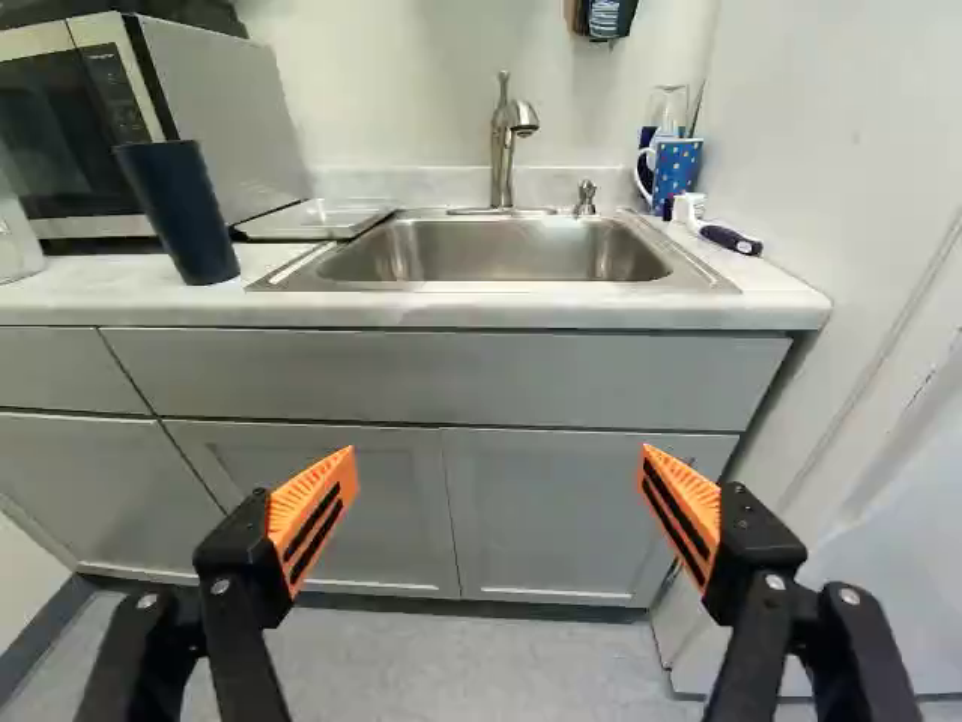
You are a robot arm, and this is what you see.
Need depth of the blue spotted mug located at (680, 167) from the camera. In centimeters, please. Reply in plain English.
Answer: The camera is separated from the blue spotted mug located at (680, 167) by 67.7 centimeters.
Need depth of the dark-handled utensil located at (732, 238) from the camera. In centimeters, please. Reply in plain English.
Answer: The camera is separated from the dark-handled utensil located at (732, 238) by 53.3 centimeters.
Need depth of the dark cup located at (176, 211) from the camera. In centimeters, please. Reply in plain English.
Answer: The camera is separated from the dark cup located at (176, 211) by 40.2 centimeters.
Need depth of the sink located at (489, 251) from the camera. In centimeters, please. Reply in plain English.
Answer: The camera is separated from the sink located at (489, 251) by 78.6 centimeters.
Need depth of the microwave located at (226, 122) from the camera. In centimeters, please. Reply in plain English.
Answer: The camera is separated from the microwave located at (226, 122) by 59.2 centimeters.
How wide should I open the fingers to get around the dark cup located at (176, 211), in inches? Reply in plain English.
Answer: The dark cup located at (176, 211) measures 3.1 inches across.
